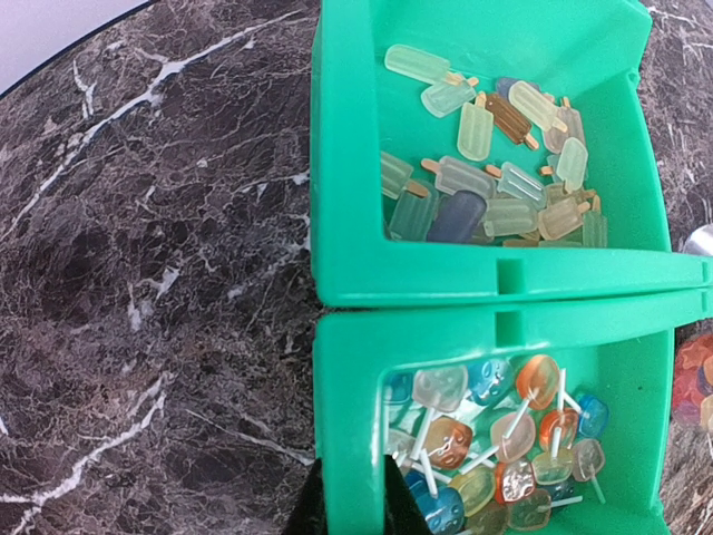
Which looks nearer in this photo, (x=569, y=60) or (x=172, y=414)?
(x=569, y=60)

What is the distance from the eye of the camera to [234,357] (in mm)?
195

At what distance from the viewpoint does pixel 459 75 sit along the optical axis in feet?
0.509

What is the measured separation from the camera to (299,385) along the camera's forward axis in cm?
19.5

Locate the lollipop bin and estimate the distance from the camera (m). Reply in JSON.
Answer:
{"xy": [351, 380], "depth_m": 0.061}

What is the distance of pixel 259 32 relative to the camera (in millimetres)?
230

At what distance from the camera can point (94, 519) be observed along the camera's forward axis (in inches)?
6.77

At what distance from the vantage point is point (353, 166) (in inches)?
2.51

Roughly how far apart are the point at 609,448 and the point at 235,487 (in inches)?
7.87

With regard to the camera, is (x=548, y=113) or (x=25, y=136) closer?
(x=548, y=113)

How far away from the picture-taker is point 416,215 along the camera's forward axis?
14.1cm

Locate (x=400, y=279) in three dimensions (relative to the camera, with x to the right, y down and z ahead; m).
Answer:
(0.009, 0.002, 0.062)

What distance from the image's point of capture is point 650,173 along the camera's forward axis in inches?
5.36

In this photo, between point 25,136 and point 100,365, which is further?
point 25,136

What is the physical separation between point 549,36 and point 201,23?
9.28 inches

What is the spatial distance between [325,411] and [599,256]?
0.068 meters

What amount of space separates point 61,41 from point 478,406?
41.0cm

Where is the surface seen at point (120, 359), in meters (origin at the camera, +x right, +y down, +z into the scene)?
(-0.131, 0.052, 0.191)
